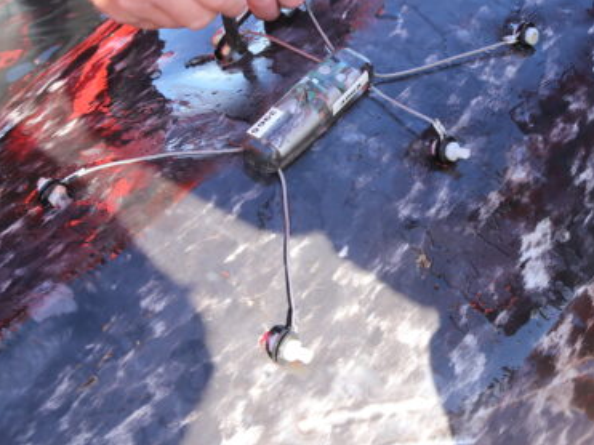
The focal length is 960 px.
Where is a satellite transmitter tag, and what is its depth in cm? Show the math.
Location: (306, 111)
Edges: (250, 164), (364, 58)
Apparent size = √((364 − 250)² + (164 − 58)²) = 156 px
True size ≈ 10.3 cm
Depth = focal length × true size ÷ apparent size = 960 × 10.3 ÷ 156 = 63.4 cm
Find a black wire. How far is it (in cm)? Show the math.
Location: (285, 248)
Edges: (280, 170), (290, 328)
Apparent size = √((290 − 280)² + (328 − 170)²) = 158 px
True size ≈ 10.1 cm
Depth = focal length × true size ÷ apparent size = 960 × 10.1 ÷ 158 = 61.4 cm
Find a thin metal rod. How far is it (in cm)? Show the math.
Location: (152, 159)
Edges: (63, 178), (239, 148)
Apparent size = √((239 − 63)² + (178 − 148)²) = 179 px
True size ≈ 11.9 cm
Depth = focal length × true size ÷ apparent size = 960 × 11.9 ÷ 179 = 63.8 cm
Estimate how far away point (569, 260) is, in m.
0.689
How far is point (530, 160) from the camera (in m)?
0.694
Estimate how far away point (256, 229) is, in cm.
61.9
